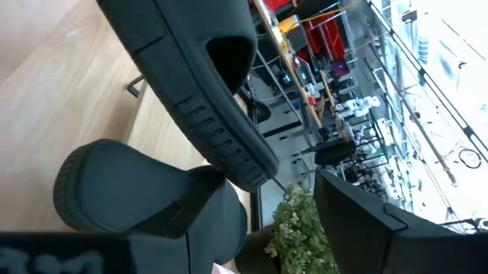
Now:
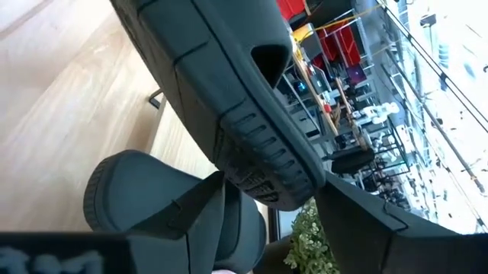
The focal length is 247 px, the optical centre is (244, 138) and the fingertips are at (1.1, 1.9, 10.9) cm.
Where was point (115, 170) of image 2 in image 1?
[88, 160]
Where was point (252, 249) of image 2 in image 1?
[232, 239]
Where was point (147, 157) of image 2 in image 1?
[123, 147]
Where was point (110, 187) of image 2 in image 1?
[82, 177]
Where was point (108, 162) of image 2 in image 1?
[81, 151]
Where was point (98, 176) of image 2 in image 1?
[70, 166]
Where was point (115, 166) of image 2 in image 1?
[88, 155]
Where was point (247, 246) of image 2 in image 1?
[228, 236]
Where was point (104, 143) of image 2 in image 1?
[79, 131]
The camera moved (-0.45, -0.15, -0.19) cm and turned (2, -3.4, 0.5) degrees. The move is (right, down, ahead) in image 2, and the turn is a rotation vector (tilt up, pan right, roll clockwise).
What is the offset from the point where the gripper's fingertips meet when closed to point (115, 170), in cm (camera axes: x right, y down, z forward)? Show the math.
Same point in image 1: (88, 160)
Lens distortion: small
With the camera's turn undone = (88, 160) rotated by (-2, 3.4, -0.5) degrees = (107, 169)
Parallax in x = 107 - 115 = -8 px, too small to triangulate
Estimated depth ≈ 18.2 cm
Right of the camera = (x - centre x) · depth / focal length = (115 - 244) · 18.2 / 247 = -9.5 cm
Down from the camera = (y - centre y) · depth / focal length = (170 - 138) · 18.2 / 247 = 2.4 cm
Offset = (right, down, depth) - fingertips = (-9.5, 2.4, 18.2) - (1.1, 1.9, 10.9) = (-10.6, 0.5, 7.3) cm
Is that point where the fingertips would close? no
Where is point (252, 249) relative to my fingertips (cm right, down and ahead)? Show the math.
Same point in image 1: (232, 239)
Lens distortion: small
With the camera's turn undone = (232, 239) rotated by (-2, 3.4, -0.5) degrees = (248, 249)
Parallax in x = 248 - 252 = -4 px, too small to triangulate
Estimated depth ≈ 26.7 cm
Right of the camera = (x - centre x) · depth / focal length = (252 - 244) · 26.7 / 247 = 0.9 cm
Down from the camera = (y - centre y) · depth / focal length = (249 - 138) · 26.7 / 247 = 12.0 cm
Offset = (right, down, depth) - fingertips = (0.9, 12.0, 26.7) - (1.1, 1.9, 10.9) = (-0.2, 10.1, 15.8) cm
Is that point where the fingertips would close? no
